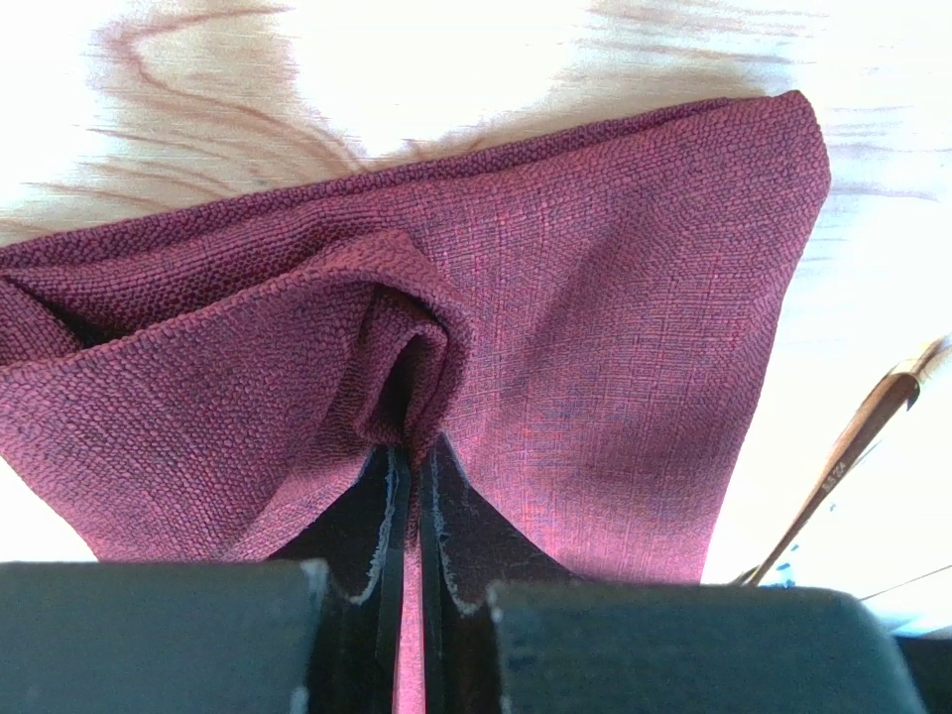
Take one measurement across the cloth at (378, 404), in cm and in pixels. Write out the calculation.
True span ≈ 15.7 cm
Endpoints: (23, 477), (774, 325)
Span in pixels = √((774 − 23)² + (477 − 325)²) = 766 px
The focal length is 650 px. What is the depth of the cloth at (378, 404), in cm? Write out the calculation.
Distance = focal length × true span ÷ span in pixels = 650 × 15.7 ÷ 766 = 13.3 cm
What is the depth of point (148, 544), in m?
0.117
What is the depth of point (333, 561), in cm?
7.7
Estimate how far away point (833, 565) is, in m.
0.307
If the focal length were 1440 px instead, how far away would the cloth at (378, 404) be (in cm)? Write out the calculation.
Distance = focal length × true span ÷ span in pixels = 1440 × 15.7 ÷ 766 = 29.5 cm
